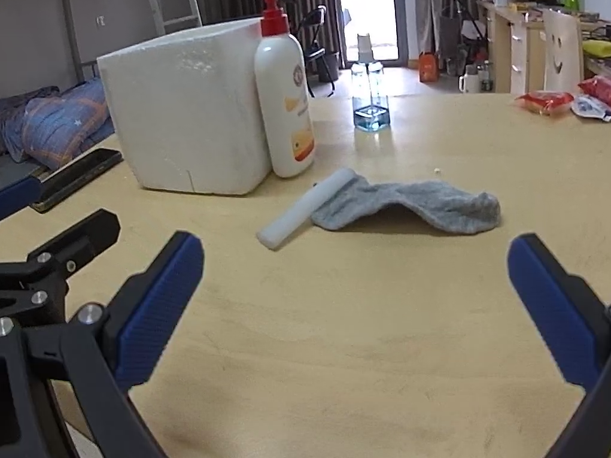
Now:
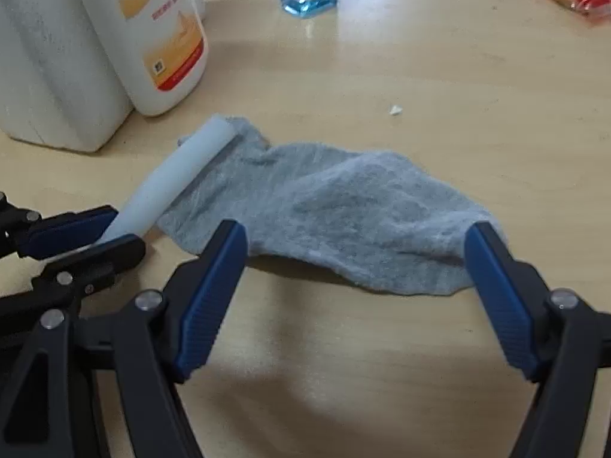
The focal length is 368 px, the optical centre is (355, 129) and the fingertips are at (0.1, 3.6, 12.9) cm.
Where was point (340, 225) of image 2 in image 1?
[417, 201]
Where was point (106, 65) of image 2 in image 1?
[261, 140]
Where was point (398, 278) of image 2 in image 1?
[449, 223]
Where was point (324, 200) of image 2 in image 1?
[408, 191]
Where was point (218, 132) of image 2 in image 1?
[344, 174]
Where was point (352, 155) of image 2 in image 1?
[419, 181]
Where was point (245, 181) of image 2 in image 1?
[361, 198]
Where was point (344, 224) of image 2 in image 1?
[419, 201]
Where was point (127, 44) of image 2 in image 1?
[284, 126]
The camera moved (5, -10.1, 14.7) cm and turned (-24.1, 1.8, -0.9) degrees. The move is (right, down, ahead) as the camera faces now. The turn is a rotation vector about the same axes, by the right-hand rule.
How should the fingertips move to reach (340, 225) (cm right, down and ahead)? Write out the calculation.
Same point in image 1: (417, 201)
Lens distortion: small
Without the rotation = (417, 201) rotated by (24.1, -1.8, 0.9) degrees = (405, 45)
Parallax in y = 45 - 225 = -180 px
Pixels from centre = 45 - 129 = -84 px
Depth = (focal length * move down - pixels from centre * move ahead) / parallax = (368 * (-10.1) - (-84) * 14.7) / (-180) = (-3716.8 - (-1234.8)) / (-180) = -2482 / (-180) = 13.8 cm
Right of the camera = (x - centre x) * depth / focal length = (340 - 355) * 13.8 / 368 = -0.6 cm
Down from the camera = (y - centre y) * depth / focal length = (225 - 129) * 13.8 / 368 = 3.6 cm
Offset = (right, down, depth) - fingertips = (-0.6, 3.6, 13.8) - (0.1, 3.6, 12.9) = (-0.7, 0.0, 0.9) cm
Is that point where the fingertips would close? maybe
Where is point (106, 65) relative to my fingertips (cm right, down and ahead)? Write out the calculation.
Same point in image 1: (261, 140)
Lens distortion: too large to triangulate
Estimated depth ≈ 18.9 cm
Right of the camera ≈ -15.6 cm
Down from the camera ≈ -4.0 cm
Offset = (right, down, depth) - fingertips = (-15.6, -4.0, 18.9) - (0.1, 3.6, 12.9) = (-15.7, -7.6, 6.0) cm
Is that point where the fingertips would close? no
